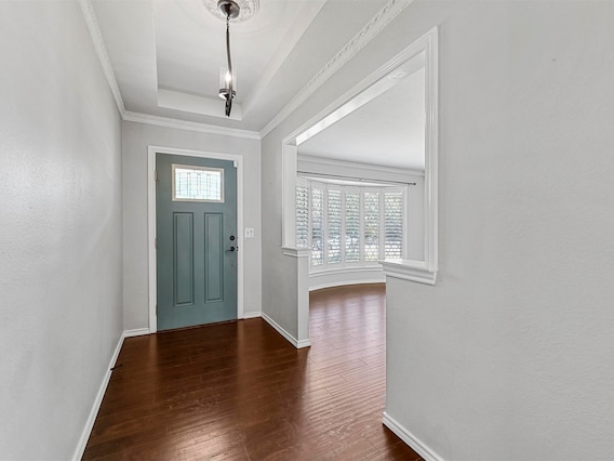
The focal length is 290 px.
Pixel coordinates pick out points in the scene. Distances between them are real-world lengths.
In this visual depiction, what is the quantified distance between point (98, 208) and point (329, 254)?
441 centimetres

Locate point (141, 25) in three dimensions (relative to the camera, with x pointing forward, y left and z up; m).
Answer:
(1.82, 1.05, 1.30)

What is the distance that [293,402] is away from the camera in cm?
200

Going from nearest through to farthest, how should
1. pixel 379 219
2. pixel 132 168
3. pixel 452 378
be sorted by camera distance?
pixel 452 378 → pixel 132 168 → pixel 379 219

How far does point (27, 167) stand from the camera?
3.23 ft

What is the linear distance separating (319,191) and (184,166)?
2901 millimetres

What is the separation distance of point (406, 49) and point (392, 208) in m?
5.20

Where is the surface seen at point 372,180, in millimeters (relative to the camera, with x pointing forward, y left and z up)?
(6006, -1378, 1056)

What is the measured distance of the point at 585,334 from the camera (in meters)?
0.93

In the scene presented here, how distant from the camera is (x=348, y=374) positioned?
7.83 ft

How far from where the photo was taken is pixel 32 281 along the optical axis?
1014 millimetres

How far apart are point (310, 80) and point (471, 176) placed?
178 centimetres

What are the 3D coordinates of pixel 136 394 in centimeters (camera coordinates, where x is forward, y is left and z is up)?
(209, 124, -120)

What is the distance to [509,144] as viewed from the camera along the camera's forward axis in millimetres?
1135

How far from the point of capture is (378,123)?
144 inches

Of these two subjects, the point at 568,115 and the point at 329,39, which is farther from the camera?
the point at 329,39

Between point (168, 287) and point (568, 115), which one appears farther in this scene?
point (168, 287)

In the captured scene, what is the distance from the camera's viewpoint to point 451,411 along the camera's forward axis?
1.39 metres

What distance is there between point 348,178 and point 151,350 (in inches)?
170

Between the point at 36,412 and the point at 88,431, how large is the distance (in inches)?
34.6

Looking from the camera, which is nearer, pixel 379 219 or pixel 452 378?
pixel 452 378

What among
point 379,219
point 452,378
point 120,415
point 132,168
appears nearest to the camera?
point 452,378

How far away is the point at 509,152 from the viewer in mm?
1135
